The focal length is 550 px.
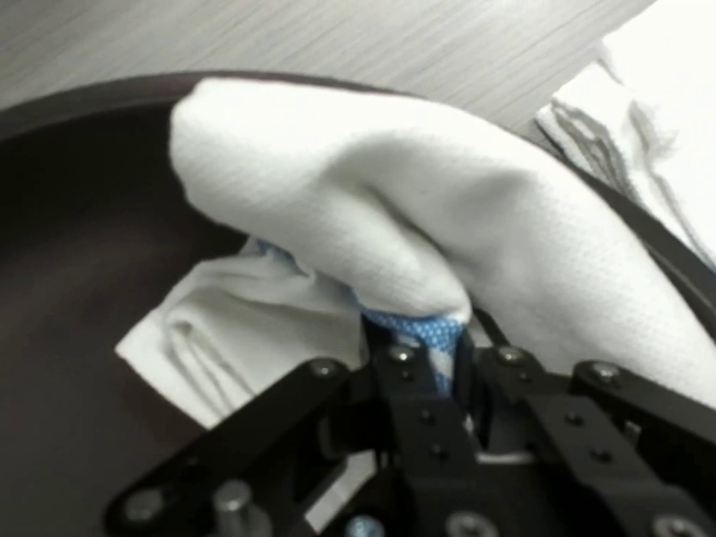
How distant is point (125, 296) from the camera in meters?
0.183

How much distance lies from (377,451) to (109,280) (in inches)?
4.34

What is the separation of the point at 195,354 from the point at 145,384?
2.3 centimetres

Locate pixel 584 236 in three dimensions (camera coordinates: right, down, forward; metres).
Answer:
(0.052, -0.008, 0.131)

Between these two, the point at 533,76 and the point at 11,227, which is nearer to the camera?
the point at 11,227

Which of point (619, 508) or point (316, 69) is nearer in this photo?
point (619, 508)

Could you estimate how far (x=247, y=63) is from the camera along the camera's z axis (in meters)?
0.181

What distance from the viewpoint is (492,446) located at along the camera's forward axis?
0.129m

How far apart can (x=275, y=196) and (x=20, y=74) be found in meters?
0.123

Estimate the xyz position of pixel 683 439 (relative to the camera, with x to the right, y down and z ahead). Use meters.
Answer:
(0.062, 0.033, 0.109)

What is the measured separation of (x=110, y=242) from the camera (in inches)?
6.88

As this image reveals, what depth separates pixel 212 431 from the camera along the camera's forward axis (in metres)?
0.098

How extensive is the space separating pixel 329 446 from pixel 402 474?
36 mm

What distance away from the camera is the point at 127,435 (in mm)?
182

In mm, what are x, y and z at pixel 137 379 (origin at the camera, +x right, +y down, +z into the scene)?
(-76, 38, 185)

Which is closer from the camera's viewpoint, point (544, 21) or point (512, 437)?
point (512, 437)

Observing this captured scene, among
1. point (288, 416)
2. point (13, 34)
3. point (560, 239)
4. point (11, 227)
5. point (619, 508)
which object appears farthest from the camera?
point (13, 34)

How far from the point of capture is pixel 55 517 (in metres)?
0.179

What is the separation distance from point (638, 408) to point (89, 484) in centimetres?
16.8

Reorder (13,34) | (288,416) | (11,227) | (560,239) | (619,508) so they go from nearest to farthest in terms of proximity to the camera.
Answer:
(619,508) < (288,416) < (560,239) < (11,227) < (13,34)

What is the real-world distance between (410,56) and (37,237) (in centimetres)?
13.2

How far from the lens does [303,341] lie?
0.565ft

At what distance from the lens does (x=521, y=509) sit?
0.087 m
